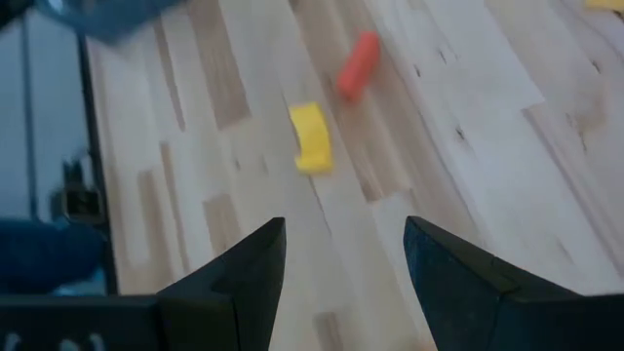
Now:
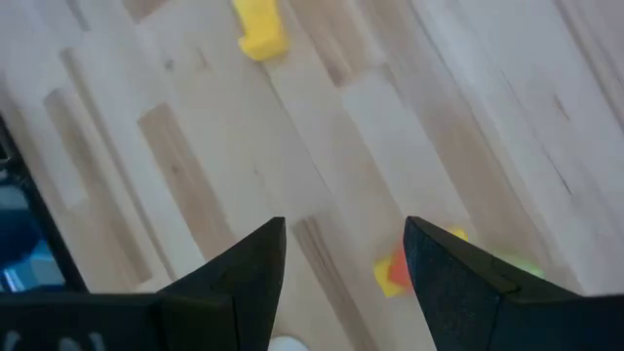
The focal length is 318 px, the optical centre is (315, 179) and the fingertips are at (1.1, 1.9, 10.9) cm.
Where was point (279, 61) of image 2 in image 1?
[325, 177]
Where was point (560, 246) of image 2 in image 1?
out of view
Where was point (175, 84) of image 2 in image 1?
[238, 180]
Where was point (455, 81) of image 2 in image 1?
[468, 209]
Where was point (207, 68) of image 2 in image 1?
[266, 173]
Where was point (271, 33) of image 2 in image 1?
[320, 158]
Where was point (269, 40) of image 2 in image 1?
[318, 162]
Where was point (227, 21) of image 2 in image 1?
[290, 142]
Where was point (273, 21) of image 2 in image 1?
[323, 149]
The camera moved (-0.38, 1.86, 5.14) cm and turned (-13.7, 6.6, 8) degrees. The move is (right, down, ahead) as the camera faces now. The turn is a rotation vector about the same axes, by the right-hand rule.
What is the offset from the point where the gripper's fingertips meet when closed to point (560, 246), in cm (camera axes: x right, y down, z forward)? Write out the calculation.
In image 1: out of view, so can't triangulate
Depth ≈ 22.3 cm
Right of the camera ≈ 17.4 cm
Down from the camera ≈ 4.8 cm
From the fingertips = (right, down, depth) - fingertips = (17.4, 4.8, 22.3) - (1.1, 1.9, 10.9) = (16.3, 2.9, 11.4) cm
Would the fingertips close on that exact spot? no
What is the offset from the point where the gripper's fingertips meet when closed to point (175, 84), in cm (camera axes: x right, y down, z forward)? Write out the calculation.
In image 1: (238, 180)
Lens distortion: small
Corrected for the turn = (238, 180) rotated by (13.7, -6.6, -8) degrees = (191, 116)
Shift in y = 116 - 84 = 32 px
Pixels from centre = 116 - 179 = -63 px
Depth = (focal length * move down - pixels from centre * move ahead) / shift = (318 * 1.86 - (-63) * 5.14) / 32 = (591.48 - (-323.82)) / 32 = 915.3 / 32 = 28.6 cm
Right of the camera = (x - centre x) * depth / focal length = (175 - 315) * 28.6 / 318 = -12.6 cm
Down from the camera = (y - centre y) * depth / focal length = (84 - 179) * 28.6 / 318 = -8.5 cm
From the fingertips = (right, down, depth) - fingertips = (-12.6, -8.5, 28.6) - (1.1, 1.9, 10.9) = (-13.7, -10.4, 17.7) cm
Would the fingertips close on that exact spot? no
